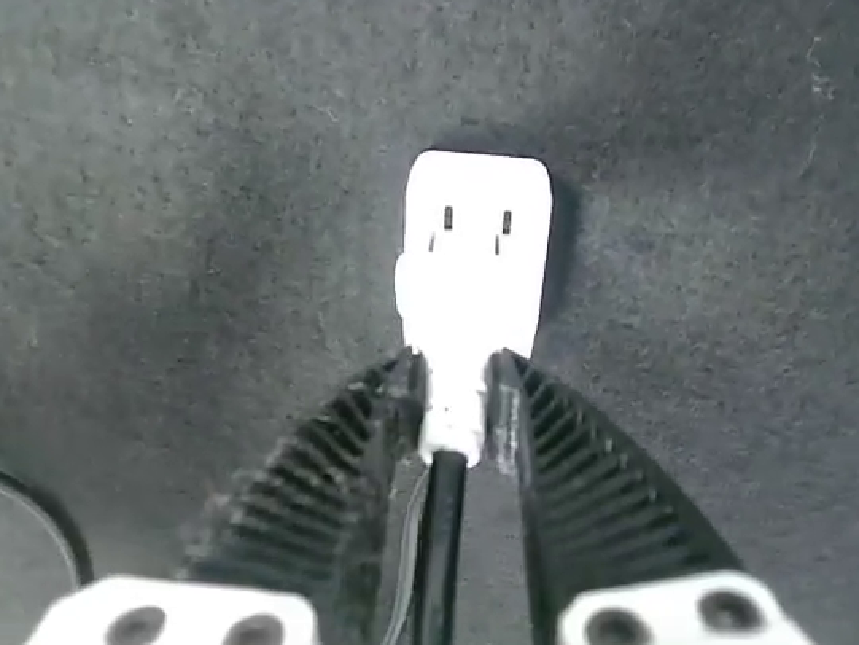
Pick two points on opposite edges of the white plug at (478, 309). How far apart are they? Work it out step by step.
Physical span: about 2.9 cm
Opposite edges: (397, 300), (539, 317)
Span in pixels = sqrt((539 - 397)^2 + (317 - 300)^2) = 143 px
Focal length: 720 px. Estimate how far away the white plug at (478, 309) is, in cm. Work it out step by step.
Distance = focal length * physical span / span in pixels = 720 * 2.9 / 143 = 14.6 cm
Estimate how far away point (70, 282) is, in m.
0.178
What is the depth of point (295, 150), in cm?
15.9
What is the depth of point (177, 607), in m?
0.075
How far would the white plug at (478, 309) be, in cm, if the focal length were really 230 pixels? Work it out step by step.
Distance = focal length * physical span / span in pixels = 230 * 2.9 / 143 = 4.7 cm
